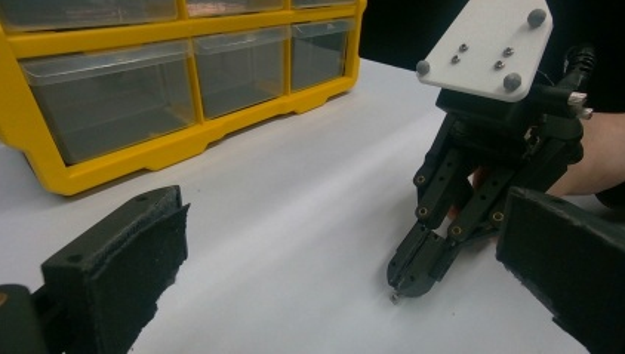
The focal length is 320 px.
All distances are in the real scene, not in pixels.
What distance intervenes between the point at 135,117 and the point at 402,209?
241mm

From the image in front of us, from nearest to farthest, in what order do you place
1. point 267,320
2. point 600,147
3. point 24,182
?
1. point 267,320
2. point 600,147
3. point 24,182

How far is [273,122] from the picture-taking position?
0.391 m

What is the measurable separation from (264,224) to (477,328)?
15.5cm

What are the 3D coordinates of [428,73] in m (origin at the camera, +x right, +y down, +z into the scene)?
(0.062, -0.055, 0.170)

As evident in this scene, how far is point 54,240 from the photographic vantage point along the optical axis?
0.728 ft

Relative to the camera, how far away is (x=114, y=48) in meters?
0.234

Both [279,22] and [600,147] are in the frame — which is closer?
[600,147]

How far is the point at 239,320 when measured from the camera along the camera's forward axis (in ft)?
0.595

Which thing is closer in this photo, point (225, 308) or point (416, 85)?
point (225, 308)

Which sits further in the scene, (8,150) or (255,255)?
(8,150)

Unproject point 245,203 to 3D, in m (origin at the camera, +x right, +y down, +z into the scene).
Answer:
(-0.055, 0.022, 0.265)

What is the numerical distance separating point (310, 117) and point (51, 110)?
259 millimetres

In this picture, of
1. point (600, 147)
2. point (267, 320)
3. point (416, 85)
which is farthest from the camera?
point (416, 85)

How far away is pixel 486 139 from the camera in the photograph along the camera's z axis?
0.619ft

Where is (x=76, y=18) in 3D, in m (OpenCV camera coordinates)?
(-0.161, -0.108, 0.216)

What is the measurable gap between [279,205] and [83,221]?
146mm

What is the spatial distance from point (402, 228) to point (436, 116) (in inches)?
9.33

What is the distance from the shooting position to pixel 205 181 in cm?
28.7

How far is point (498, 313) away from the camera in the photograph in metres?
0.194

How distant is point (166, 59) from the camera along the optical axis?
26.0cm

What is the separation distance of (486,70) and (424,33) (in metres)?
0.463

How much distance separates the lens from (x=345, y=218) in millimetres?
256
